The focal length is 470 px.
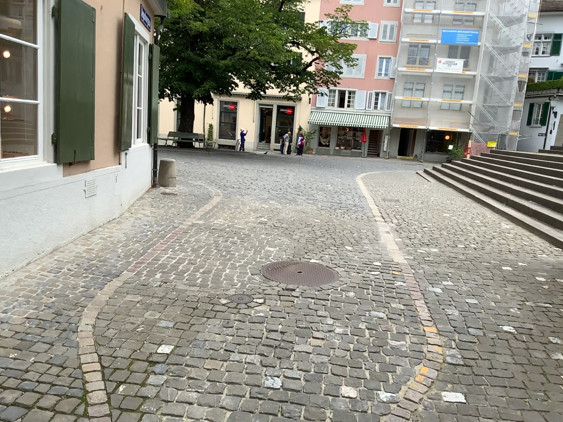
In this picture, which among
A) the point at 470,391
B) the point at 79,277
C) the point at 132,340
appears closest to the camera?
the point at 470,391

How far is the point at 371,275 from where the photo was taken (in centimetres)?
443

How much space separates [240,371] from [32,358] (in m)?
1.11

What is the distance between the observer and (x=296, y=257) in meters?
4.79

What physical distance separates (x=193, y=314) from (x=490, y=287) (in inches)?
108

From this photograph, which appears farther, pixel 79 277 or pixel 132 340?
pixel 79 277

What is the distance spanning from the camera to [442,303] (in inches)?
151

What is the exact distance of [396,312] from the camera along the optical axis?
3572 millimetres

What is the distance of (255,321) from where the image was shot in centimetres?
322

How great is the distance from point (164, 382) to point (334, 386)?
34.9 inches

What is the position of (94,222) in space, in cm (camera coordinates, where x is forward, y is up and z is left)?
(484, -11, 189)

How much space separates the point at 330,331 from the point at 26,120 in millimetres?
3017

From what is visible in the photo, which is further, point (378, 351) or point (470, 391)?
point (378, 351)

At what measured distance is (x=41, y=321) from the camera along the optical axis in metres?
2.94

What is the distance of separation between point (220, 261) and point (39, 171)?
5.68ft

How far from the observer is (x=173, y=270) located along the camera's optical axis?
410 centimetres

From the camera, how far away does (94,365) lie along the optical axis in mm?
2516

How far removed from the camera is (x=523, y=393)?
2.56m

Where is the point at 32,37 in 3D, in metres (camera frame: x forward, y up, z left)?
(3.88, 1.44, 2.02)

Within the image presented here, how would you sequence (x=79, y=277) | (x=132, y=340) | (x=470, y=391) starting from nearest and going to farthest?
(x=470, y=391) < (x=132, y=340) < (x=79, y=277)

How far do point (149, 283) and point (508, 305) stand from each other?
2.94 m

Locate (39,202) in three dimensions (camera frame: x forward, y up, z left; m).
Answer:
(3.86, 0.07, 1.96)

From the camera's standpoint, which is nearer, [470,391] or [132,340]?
[470,391]
